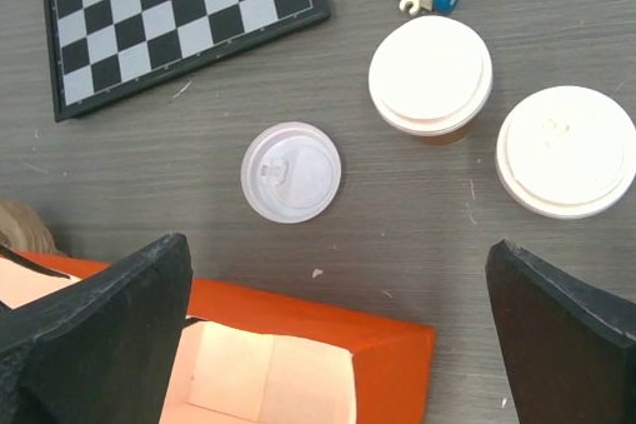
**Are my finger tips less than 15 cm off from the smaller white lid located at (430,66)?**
No

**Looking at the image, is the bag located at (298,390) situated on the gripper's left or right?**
Left

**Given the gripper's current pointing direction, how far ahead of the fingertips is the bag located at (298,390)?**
8 cm

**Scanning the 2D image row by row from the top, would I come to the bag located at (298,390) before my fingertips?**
No

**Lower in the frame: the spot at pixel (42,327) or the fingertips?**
The spot at pixel (42,327)

